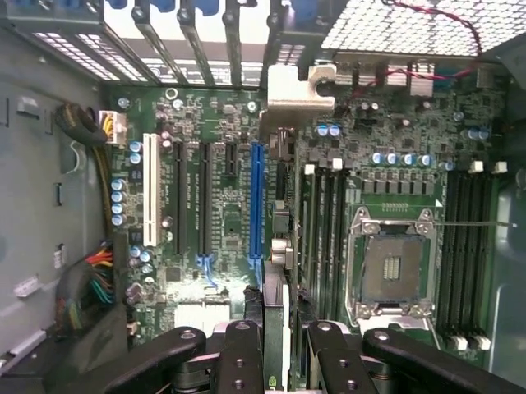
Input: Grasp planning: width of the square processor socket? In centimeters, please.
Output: around 4.9 cm
